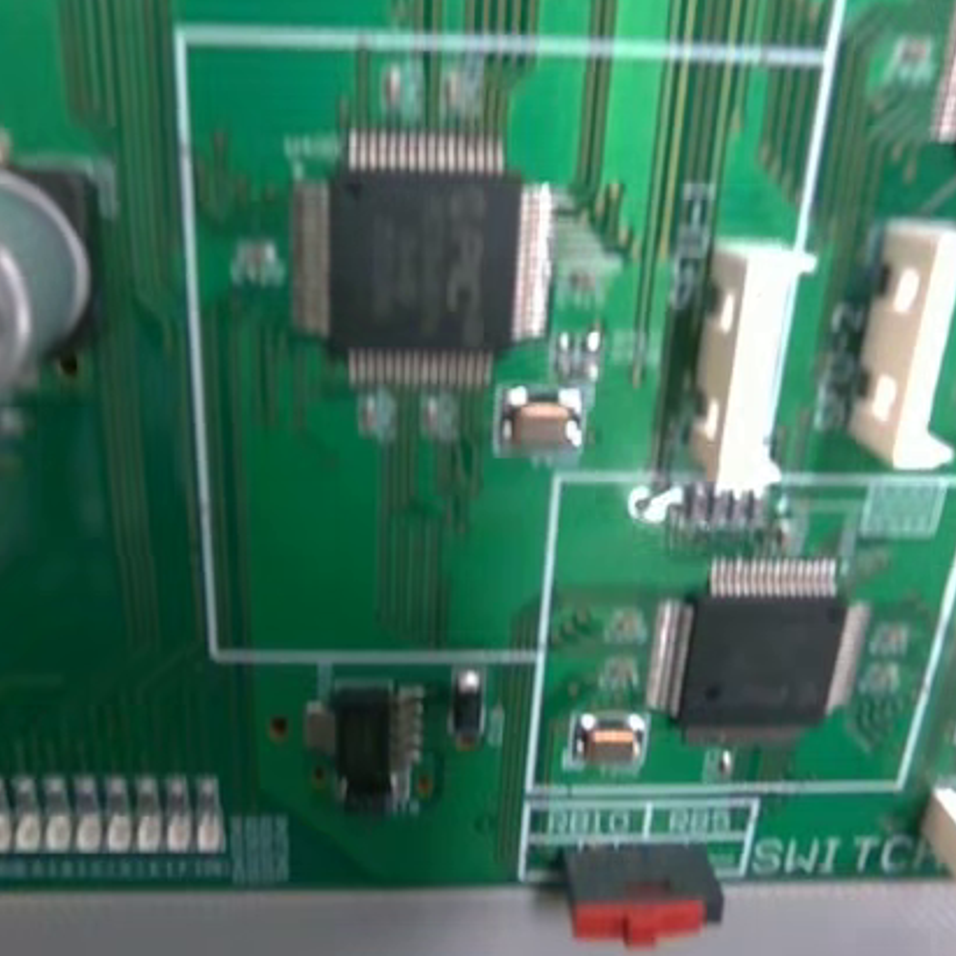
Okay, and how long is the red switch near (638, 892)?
0.4 inches
